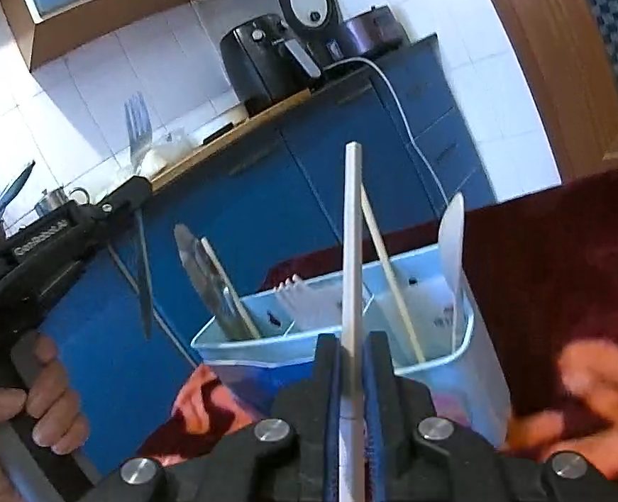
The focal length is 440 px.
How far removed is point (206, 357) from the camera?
0.970 feet

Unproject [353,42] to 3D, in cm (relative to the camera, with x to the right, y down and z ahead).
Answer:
(13.7, -68.2, 130.8)

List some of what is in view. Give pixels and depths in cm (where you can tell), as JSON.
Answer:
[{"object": "white spoon", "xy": [451, 232], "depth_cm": 21.0}, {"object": "white chopstick", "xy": [352, 310]}, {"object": "light blue utensil caddy", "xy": [460, 360], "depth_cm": 20.7}]

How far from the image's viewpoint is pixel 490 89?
1.344 meters

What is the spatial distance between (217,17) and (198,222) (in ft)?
3.230

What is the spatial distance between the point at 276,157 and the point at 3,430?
0.870 m

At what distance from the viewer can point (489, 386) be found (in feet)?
0.746

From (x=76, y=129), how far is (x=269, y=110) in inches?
25.42

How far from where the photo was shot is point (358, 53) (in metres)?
1.308

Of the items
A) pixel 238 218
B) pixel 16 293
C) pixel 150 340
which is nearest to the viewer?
pixel 16 293

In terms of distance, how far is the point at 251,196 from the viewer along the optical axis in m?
0.934

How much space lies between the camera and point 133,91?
125.1 centimetres

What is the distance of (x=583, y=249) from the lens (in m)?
0.322

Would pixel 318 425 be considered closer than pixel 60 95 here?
Yes

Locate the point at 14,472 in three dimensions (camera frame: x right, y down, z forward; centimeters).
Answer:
(-14.4, 10.7, 15.4)

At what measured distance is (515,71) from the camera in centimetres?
124.2

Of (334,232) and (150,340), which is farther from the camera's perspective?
(334,232)

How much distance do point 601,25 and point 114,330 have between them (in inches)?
57.71
